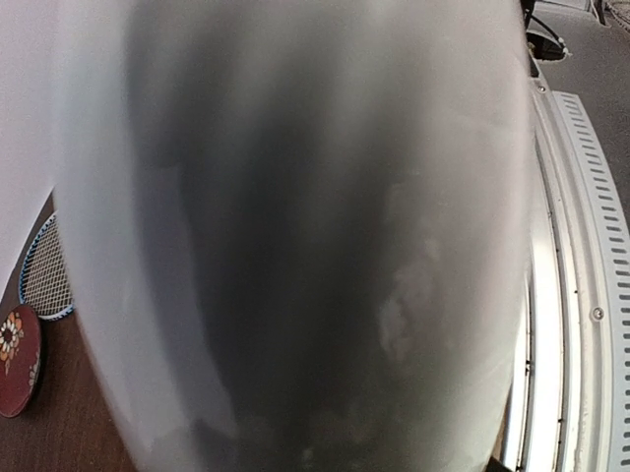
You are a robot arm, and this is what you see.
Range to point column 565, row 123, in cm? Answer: 28.5 centimeters
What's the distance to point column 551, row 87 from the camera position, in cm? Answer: 31.4 centimeters
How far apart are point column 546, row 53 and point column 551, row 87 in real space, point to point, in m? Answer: 0.090 meters
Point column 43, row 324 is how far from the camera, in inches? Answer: 12.6 inches
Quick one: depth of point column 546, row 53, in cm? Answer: 34.5 centimeters
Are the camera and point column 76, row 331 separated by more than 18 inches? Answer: nope
